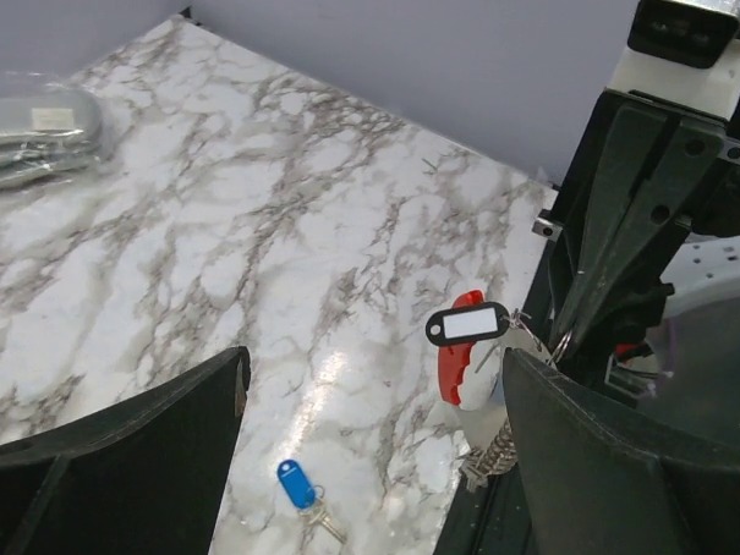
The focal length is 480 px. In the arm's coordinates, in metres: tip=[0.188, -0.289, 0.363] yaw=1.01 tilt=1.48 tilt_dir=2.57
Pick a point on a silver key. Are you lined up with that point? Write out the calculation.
Silver key: pixel (316, 514)
Where the gripper would land if lowered vertically: (319, 534)
Error right in the picture: about -0.005 m
Error up in the picture: about 0.017 m
Picture right, in the arm's axes = (cos(yaw), sin(yaw)) = (cos(1.01), sin(1.01)) = (0.532, 0.847)
Picture up, in the arm's axes = (-sin(yaw), cos(yaw)) = (-0.847, 0.532)
Move = error right * picture right + error up * picture up = -0.005 * (0.532, 0.847) + 0.017 * (-0.847, 0.532) = (-0.017, 0.005) m
Goal = tip + move = (0.188, -0.289) + (-0.017, 0.005) = (0.171, -0.284) m
Length of the move = sqrt((-0.017)^2 + 0.005^2) = 0.018 m
Lined up (within 0.02 m)? 0.018 < 0.02, so yes
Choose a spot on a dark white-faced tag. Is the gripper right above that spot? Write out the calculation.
Dark white-faced tag: pixel (484, 320)
Where the gripper would land if lowered vertically: (319, 534)
Error right in the picture: about 0.071 m
Error up in the picture: about 0.071 m
Picture right, in the arm's axes = (cos(yaw), sin(yaw)) = (cos(1.01), sin(1.01)) = (0.532, 0.847)
Picture up, in the arm's axes = (-sin(yaw), cos(yaw)) = (-0.847, 0.532)
Move = error right * picture right + error up * picture up = 0.071 * (0.532, 0.847) + 0.071 * (-0.847, 0.532) = (-0.022, 0.098) m
Goal = tip + move = (0.188, -0.289) + (-0.022, 0.098) = (0.166, -0.191) m
Length of the move = sqrt((-0.022)^2 + 0.098^2) = 0.100 m
Lined up (within 0.02 m)? 0.100 >= 0.02, so no
